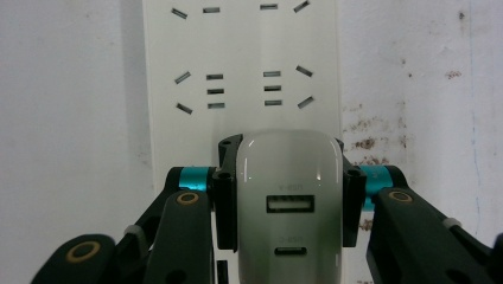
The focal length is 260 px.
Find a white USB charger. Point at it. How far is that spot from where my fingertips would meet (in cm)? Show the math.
Where the fingertips would meet: at (271, 156), depth ≈ 11.2 cm
White USB charger: at (288, 207), depth ≈ 7.5 cm
Forward = object depth - fingertip depth = 7.5 - 11.2 = -3.7 cm
Right of the fingertips ≈ 0.2 cm
Down from the fingertips ≈ 1.3 cm
Distance = sqrt(forward^2 + right^2 + down^2) = sqrt((-3.7)^2 + 0.2^2 + 1.3^2) = 3.9 cm
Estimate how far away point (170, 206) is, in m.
0.067
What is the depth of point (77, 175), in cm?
14.6
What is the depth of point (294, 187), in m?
0.075
